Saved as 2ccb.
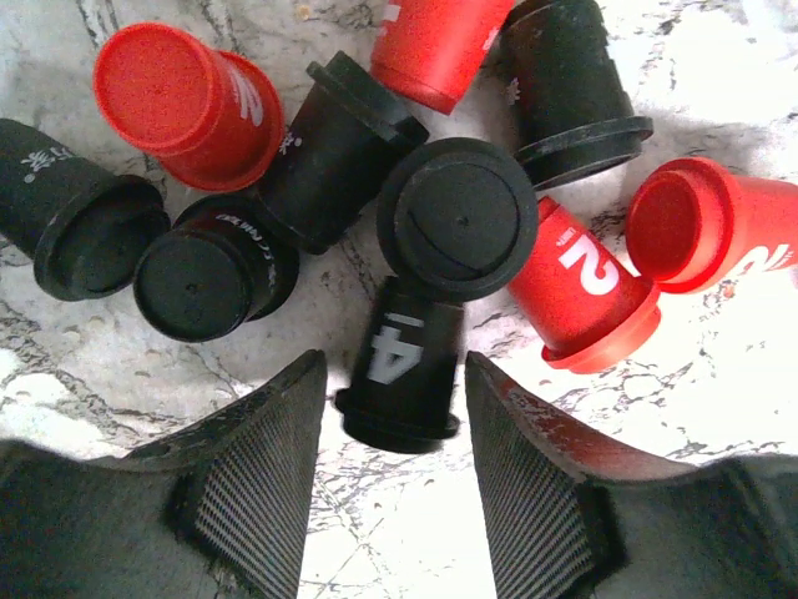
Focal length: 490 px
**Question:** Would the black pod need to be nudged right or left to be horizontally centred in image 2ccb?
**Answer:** right

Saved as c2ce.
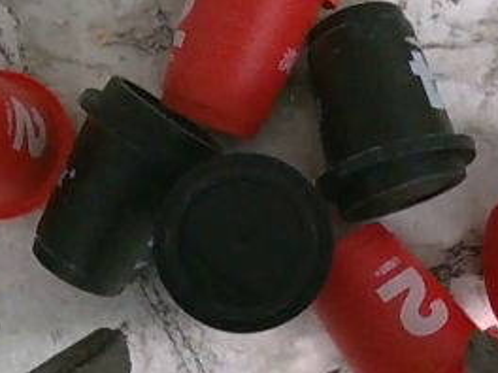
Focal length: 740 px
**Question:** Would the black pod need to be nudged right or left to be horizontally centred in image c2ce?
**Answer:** left

